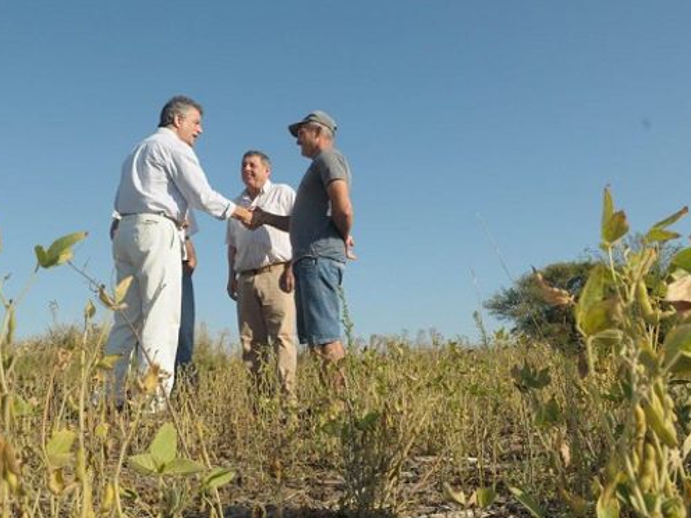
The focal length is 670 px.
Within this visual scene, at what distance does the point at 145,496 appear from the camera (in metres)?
2.26

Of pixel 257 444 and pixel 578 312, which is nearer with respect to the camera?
pixel 578 312

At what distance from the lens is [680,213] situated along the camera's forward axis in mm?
731

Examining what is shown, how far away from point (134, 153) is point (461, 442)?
96.9 inches

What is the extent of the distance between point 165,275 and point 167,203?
0.40 meters

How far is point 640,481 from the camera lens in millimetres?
703

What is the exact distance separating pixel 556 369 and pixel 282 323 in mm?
1810

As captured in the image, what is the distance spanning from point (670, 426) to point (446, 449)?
1572 millimetres

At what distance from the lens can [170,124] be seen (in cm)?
399

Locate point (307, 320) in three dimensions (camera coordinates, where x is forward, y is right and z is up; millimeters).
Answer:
(3582, -207, -333)

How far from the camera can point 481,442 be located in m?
2.15

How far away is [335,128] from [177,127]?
956mm

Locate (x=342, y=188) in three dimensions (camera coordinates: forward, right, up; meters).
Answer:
(3.57, -0.02, 0.38)

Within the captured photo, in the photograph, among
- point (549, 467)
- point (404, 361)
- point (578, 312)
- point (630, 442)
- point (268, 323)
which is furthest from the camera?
point (268, 323)

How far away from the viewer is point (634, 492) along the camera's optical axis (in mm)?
636

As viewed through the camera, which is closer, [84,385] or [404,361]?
[84,385]

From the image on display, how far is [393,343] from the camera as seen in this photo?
293 centimetres

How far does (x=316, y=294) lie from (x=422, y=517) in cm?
183

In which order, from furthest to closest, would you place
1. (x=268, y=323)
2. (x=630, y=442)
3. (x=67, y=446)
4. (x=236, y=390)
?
(x=268, y=323)
(x=236, y=390)
(x=67, y=446)
(x=630, y=442)

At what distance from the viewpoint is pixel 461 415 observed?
8.86ft

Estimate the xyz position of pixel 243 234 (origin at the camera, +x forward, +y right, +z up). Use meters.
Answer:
(4.63, -0.72, 0.17)

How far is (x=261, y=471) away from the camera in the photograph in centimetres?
232

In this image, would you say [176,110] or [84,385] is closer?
[84,385]
